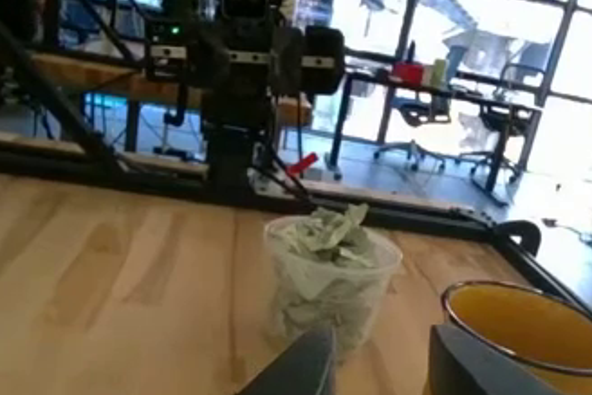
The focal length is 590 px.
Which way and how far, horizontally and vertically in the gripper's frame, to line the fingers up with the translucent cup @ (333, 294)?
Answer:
1.5 cm to the left and 11.5 cm down
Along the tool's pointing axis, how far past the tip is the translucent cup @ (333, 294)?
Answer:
28.5 cm
